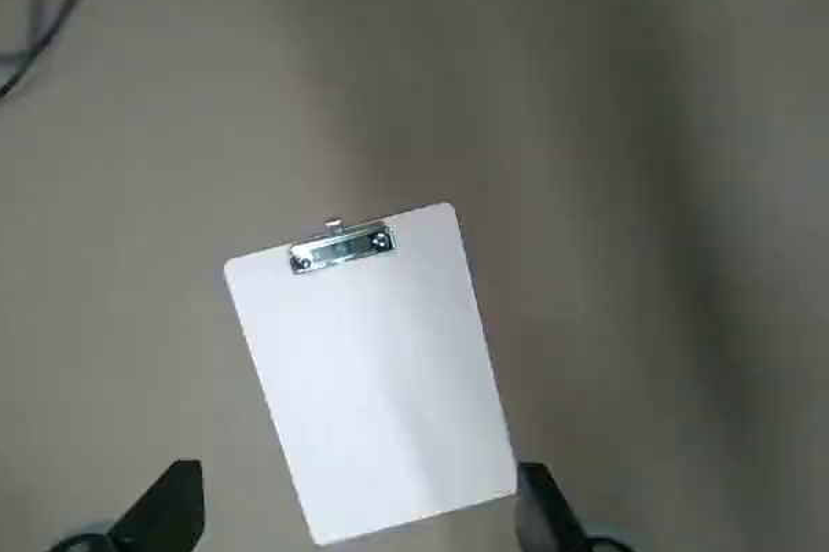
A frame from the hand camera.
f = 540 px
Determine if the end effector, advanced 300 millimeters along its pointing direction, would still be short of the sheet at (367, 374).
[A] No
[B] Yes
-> [B]
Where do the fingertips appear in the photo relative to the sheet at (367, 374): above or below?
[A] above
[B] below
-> [B]
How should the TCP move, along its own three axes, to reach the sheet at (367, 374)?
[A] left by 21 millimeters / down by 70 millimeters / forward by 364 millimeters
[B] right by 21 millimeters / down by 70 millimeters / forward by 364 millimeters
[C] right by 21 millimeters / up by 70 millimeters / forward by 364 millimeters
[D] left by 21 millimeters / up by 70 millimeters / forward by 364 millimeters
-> [A]
